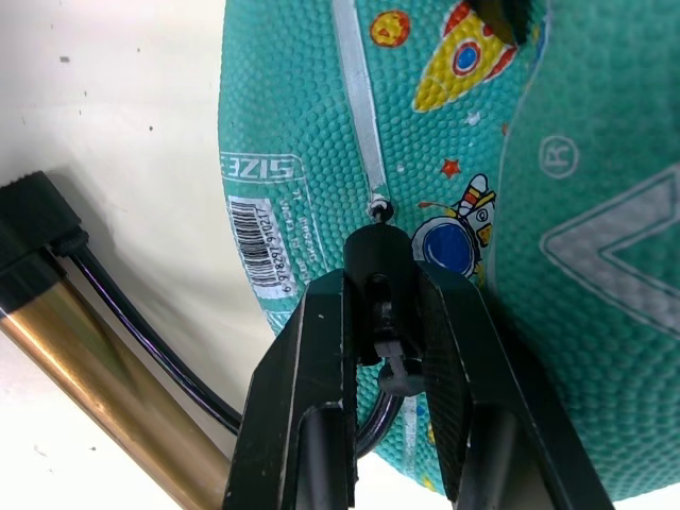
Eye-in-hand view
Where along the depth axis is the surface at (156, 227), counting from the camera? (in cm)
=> I'd estimate 17.3 cm.
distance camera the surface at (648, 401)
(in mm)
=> It's about 62 mm away.
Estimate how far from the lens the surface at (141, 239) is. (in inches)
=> Depth: 6.8 in.
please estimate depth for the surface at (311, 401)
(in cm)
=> Estimated at 6.0 cm.
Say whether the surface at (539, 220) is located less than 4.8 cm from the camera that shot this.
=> No.
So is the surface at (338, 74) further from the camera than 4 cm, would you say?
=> Yes.
